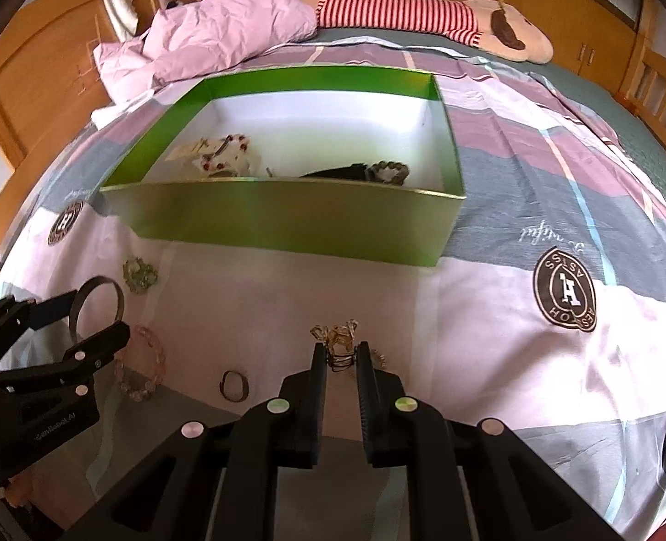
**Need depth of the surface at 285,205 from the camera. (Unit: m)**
0.163 meters or so.

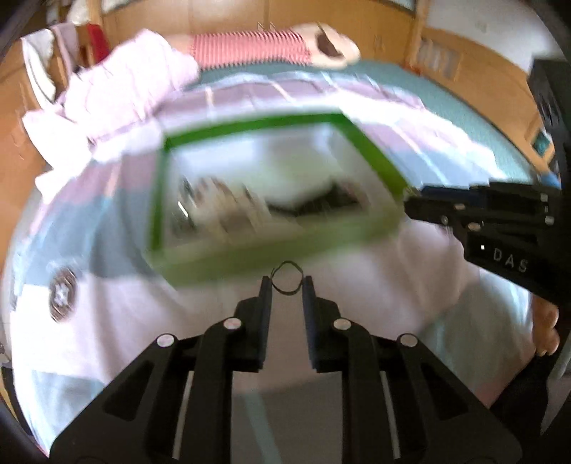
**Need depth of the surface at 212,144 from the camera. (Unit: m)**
0.296 meters or so.

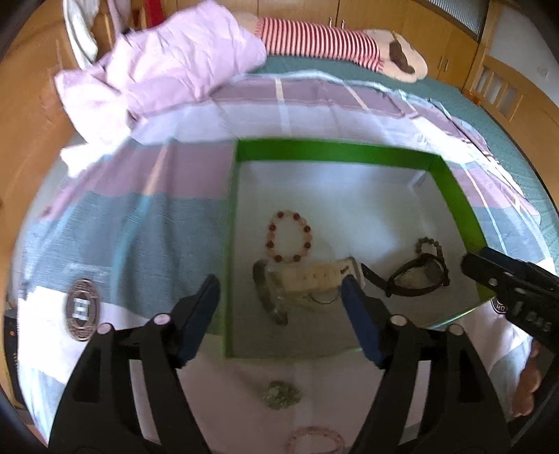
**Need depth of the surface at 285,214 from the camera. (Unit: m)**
0.244 meters or so.

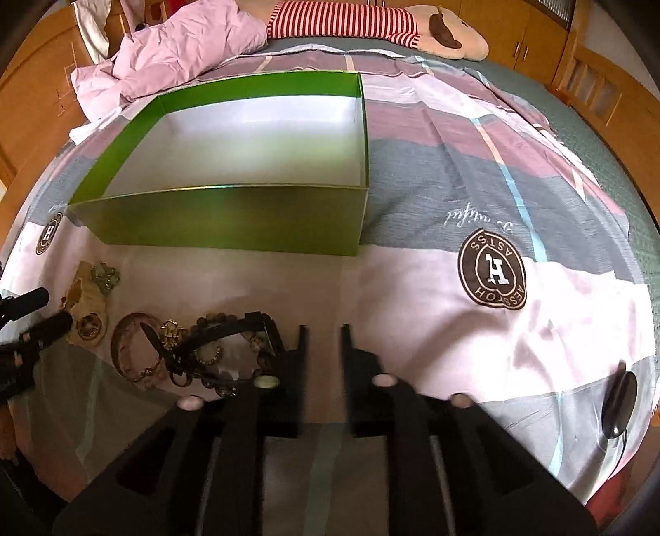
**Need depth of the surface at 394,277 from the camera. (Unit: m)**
0.184 meters or so.

